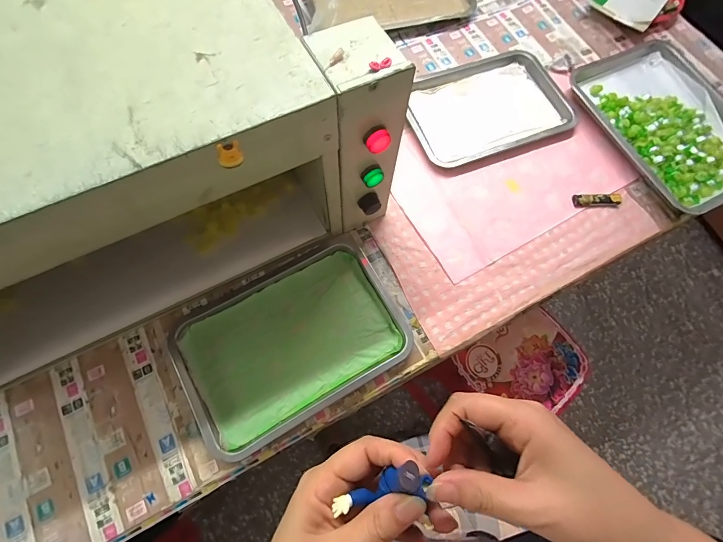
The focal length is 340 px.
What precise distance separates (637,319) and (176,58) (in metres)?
1.562

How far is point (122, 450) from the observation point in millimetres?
449

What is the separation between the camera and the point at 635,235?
577 millimetres

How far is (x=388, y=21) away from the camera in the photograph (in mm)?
750

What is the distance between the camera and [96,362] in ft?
1.594

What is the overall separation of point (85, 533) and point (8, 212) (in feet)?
1.343

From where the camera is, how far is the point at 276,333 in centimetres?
50.7

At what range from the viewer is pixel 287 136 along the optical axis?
0.550 metres

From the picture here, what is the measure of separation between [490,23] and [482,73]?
0.501ft

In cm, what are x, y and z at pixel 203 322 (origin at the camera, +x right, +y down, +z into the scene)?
(-23.2, 7.6, 50.0)

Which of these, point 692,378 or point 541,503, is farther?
point 692,378

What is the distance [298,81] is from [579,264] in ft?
1.693

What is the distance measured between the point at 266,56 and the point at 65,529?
0.593 meters

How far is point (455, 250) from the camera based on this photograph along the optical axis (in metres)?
0.559

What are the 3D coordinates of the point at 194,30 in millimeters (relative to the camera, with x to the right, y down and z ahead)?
(-158, -228, 323)

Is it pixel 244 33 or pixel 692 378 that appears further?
pixel 692 378

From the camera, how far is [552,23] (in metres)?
0.743

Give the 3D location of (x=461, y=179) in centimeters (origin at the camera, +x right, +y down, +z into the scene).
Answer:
(17.8, -16.3, 60.9)

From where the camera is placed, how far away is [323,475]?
0.644ft

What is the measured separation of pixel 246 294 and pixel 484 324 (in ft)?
1.202

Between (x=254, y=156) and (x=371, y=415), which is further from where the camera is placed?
(x=371, y=415)

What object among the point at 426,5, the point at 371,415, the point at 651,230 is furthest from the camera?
the point at 371,415

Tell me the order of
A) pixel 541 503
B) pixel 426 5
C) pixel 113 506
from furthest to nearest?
pixel 426 5, pixel 113 506, pixel 541 503
